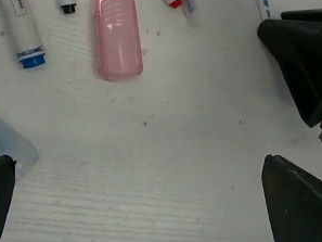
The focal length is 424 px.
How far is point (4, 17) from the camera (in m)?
0.241
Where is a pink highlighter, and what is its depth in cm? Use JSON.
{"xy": [117, 11], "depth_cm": 25.2}
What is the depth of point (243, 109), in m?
0.300
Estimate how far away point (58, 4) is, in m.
0.252
